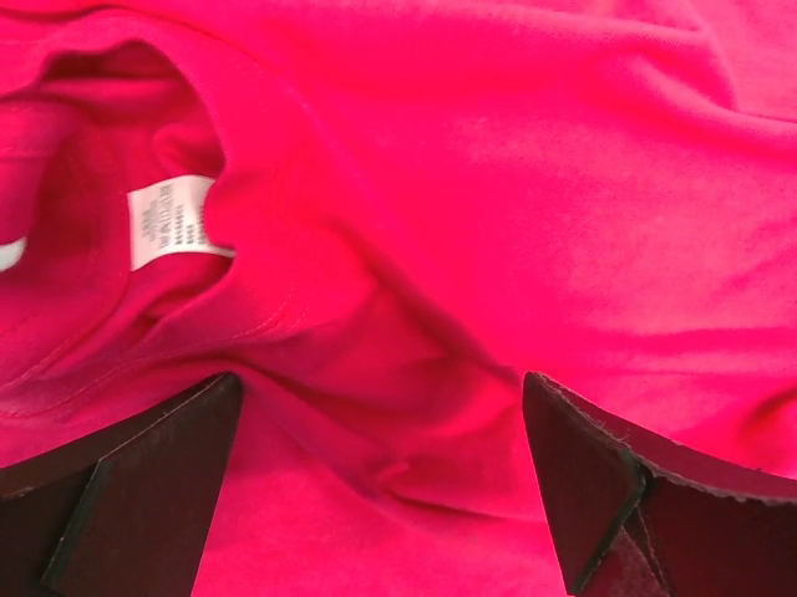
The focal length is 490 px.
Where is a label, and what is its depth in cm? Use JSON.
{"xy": [167, 224], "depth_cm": 12.9}
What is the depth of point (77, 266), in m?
0.130
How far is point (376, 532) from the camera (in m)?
0.174
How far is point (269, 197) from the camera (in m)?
0.134
